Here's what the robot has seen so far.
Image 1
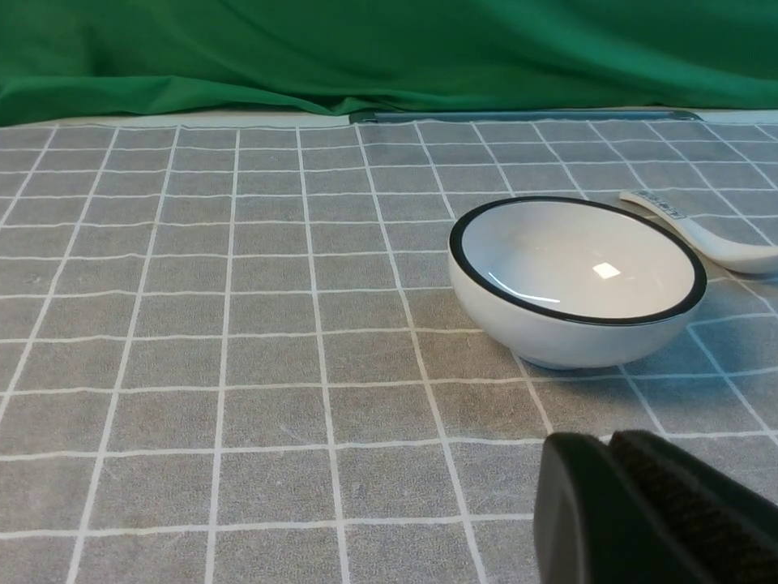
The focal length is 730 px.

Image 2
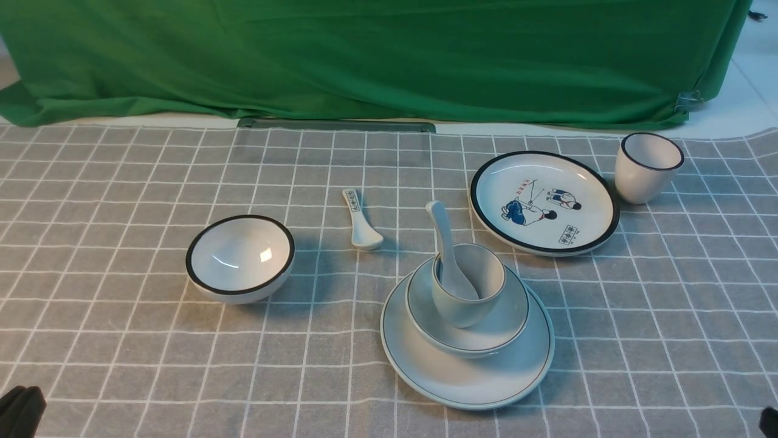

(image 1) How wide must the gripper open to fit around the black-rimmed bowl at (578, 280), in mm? 111
